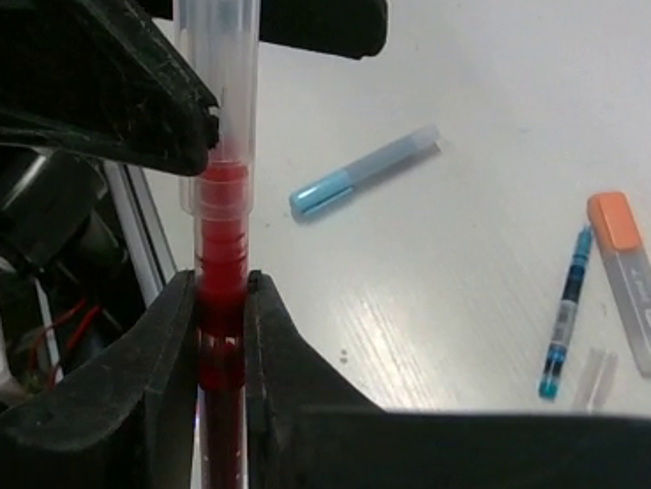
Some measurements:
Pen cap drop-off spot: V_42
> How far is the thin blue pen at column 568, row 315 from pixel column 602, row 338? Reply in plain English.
Approximately 2.2 centimetres.
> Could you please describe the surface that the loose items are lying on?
They are lying on a smooth, white, slightly shiny surface.
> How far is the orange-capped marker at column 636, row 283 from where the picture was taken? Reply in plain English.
Roughly 43.1 centimetres from the viewpoint.
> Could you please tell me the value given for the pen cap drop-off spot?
The value given for the pen cap drop-off spot is V_42.
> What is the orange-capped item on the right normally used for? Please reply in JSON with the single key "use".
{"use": "marking or highlighting text"}
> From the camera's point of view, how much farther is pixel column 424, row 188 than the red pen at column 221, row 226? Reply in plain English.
Approximately 38.4 centimetres.
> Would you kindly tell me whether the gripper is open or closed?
Closed around an object
